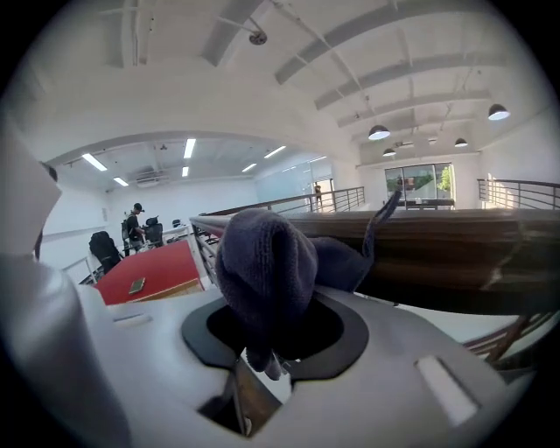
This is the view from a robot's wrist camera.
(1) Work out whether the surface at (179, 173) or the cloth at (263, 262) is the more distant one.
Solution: surface at (179, 173)
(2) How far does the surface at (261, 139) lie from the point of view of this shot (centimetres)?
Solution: 200.0
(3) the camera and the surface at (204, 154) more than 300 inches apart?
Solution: No.
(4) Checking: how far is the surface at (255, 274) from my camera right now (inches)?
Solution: 2.7
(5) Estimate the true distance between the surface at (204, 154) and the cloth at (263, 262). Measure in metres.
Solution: 6.293
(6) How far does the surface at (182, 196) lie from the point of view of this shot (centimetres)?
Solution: 544.3
